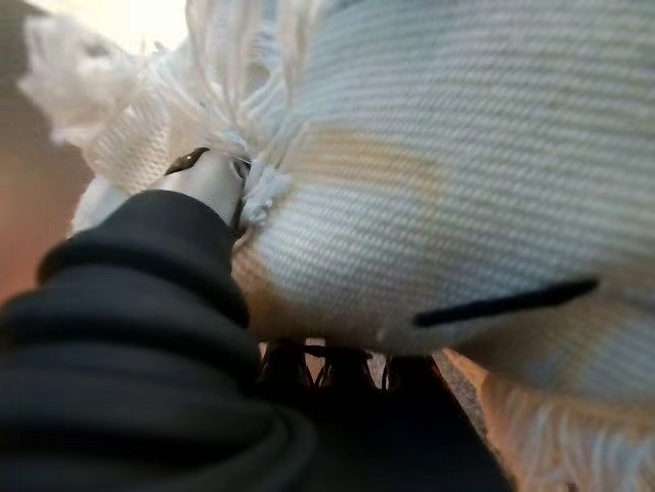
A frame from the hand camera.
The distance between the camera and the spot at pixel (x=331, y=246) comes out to 9.0 cm.
